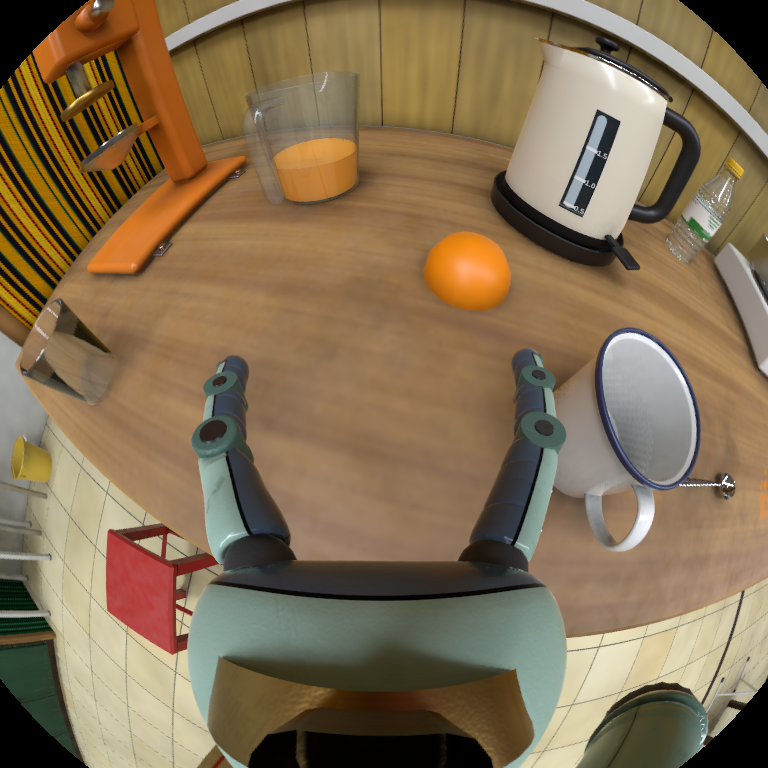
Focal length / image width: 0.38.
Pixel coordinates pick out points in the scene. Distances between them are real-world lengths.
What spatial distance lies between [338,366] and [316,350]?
2.2 cm

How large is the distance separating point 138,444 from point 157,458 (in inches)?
1.11

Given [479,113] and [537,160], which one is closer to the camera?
[537,160]

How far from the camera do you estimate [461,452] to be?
17.4 cm

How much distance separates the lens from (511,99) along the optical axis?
29.3cm

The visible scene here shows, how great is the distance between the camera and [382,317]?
21.6 cm

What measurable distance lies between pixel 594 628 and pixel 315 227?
42.8 centimetres

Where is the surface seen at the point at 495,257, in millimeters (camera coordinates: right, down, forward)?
(86, -98, 200)

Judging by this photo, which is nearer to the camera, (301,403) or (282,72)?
(301,403)

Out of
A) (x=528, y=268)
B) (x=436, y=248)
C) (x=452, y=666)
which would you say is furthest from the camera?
(x=528, y=268)

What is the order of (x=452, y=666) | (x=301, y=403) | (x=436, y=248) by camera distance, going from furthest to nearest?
(x=436, y=248), (x=301, y=403), (x=452, y=666)

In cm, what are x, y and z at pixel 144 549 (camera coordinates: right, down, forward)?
(-61.0, 42.1, 47.8)

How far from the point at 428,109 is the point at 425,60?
0.10 meters

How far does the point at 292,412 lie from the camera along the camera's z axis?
0.19 m

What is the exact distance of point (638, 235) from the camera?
11.35 inches

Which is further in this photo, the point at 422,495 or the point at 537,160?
the point at 537,160

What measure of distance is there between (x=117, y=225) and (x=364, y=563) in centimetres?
68.6

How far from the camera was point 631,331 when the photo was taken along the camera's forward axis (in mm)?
118

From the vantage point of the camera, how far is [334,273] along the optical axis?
236mm

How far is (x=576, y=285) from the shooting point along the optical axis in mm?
233

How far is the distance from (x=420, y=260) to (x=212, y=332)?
191 mm

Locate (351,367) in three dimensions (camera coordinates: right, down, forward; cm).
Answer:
(-2.2, -1.1, 19.9)

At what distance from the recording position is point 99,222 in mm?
344
